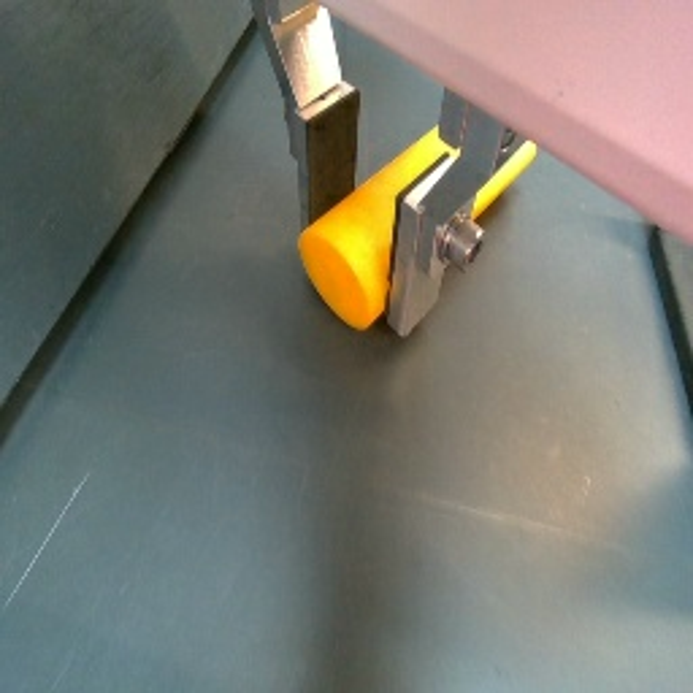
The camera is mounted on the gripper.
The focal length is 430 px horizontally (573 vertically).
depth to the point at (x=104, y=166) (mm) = 161
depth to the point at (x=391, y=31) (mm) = 69
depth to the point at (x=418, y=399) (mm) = 137
